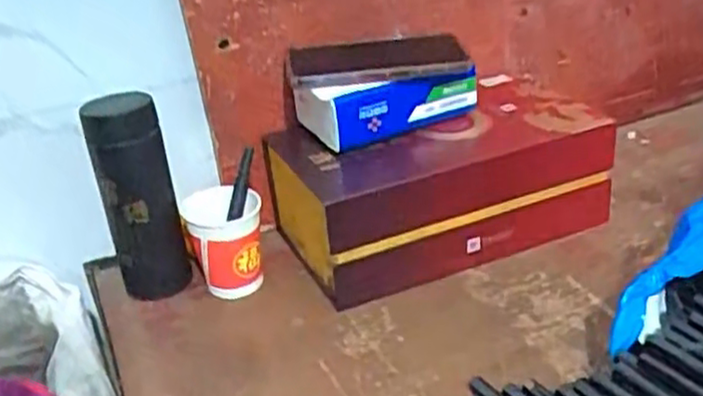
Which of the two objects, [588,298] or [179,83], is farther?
[179,83]

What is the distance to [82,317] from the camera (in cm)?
62.6

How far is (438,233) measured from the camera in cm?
65.8

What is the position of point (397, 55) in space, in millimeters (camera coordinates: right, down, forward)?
(43, -132, 676)

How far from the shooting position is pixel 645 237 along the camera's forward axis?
0.707 m

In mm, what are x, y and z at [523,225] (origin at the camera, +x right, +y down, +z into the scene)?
(164, 26, 696)

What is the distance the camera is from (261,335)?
2.086 ft

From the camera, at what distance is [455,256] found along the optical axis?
67.5cm

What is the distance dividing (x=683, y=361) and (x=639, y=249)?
25.5 cm

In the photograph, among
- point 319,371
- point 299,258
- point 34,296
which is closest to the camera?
point 319,371

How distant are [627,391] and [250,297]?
0.341 meters

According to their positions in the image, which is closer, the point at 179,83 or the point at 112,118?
the point at 112,118

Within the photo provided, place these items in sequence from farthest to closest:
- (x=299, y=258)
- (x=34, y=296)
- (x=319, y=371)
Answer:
(x=299, y=258)
(x=34, y=296)
(x=319, y=371)

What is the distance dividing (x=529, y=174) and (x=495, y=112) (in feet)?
0.232

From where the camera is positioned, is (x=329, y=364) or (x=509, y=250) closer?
(x=329, y=364)

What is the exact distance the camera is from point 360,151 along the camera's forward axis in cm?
66.1

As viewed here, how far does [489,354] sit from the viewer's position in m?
0.571

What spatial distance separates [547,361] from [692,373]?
12.0 cm

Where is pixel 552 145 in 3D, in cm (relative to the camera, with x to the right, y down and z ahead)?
(18.6, -4.9, 67.6)

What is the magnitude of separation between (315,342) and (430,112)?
0.237 meters

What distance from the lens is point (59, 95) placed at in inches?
25.51

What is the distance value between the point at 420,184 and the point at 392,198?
0.089 feet

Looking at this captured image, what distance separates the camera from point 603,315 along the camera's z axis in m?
0.605
